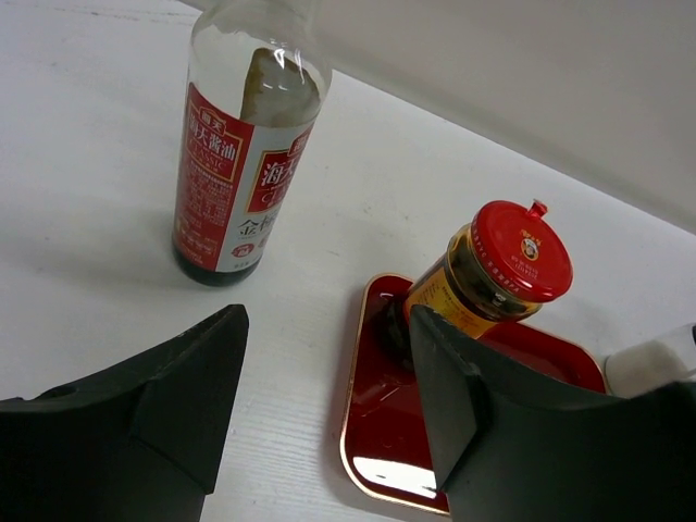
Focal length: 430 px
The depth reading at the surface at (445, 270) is 25.3 centimeters.
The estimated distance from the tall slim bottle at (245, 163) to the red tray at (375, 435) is 19.9 centimeters.
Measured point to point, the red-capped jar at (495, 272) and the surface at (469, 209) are 26.0 centimeters apart.
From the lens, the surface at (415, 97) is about 55.2 centimeters away.
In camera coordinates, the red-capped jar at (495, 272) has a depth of 22.2 centimeters.
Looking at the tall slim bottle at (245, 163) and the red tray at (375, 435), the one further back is the red tray.
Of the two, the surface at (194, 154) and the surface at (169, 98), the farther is the surface at (169, 98).
